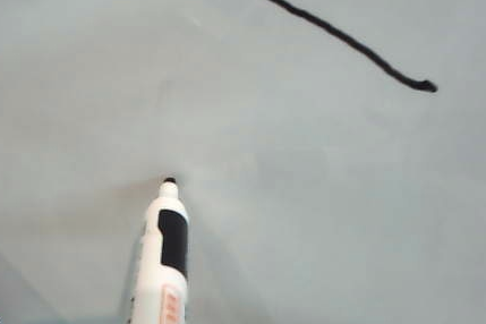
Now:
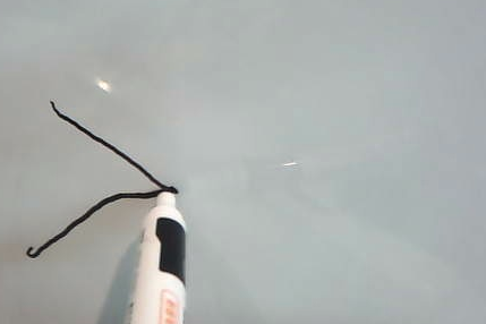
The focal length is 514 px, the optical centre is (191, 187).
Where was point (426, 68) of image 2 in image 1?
out of view
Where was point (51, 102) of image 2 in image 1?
out of view
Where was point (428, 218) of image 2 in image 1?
out of view
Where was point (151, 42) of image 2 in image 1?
out of view
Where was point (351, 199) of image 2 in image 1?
out of view
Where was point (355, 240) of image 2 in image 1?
out of view
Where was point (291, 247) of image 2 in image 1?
out of view
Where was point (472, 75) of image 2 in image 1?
out of view
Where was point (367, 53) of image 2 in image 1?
out of view
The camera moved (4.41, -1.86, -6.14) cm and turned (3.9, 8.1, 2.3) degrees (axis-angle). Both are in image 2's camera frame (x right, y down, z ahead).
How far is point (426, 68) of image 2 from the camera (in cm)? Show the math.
In image 1: out of view, so can't triangulate
Estimated depth ≈ 13.8 cm
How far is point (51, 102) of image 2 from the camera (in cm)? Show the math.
In image 1: out of view, so can't triangulate
Estimated depth ≈ 21.1 cm
